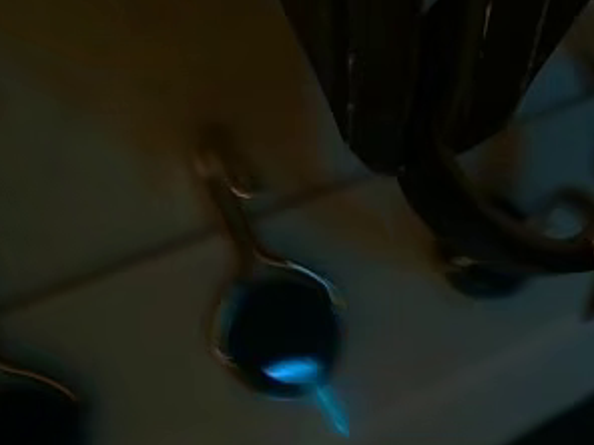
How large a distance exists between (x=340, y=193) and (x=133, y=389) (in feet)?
0.136

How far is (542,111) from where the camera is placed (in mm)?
131

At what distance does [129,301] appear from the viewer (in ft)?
0.357

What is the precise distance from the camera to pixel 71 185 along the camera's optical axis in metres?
0.106

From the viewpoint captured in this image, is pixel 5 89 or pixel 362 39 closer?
pixel 362 39

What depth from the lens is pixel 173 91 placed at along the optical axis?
111 mm

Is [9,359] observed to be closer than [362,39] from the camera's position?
No

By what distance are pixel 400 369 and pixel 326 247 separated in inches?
0.93

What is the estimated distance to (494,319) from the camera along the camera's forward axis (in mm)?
132

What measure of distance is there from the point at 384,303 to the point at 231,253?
1.04 inches

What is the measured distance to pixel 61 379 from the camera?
0.106 metres

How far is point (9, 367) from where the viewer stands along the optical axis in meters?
0.102

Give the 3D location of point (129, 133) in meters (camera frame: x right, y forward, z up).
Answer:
(-0.022, 0.109, 0.012)

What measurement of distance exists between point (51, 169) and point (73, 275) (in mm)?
14

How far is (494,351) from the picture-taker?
0.132m

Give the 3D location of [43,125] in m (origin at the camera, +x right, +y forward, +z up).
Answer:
(-0.033, 0.105, 0.012)

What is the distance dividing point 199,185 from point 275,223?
0.50 inches

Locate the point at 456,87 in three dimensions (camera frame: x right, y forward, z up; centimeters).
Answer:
(1.7, 8.3, 1.4)

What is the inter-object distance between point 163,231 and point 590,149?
0.074 m

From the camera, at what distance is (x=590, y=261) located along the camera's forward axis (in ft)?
0.345
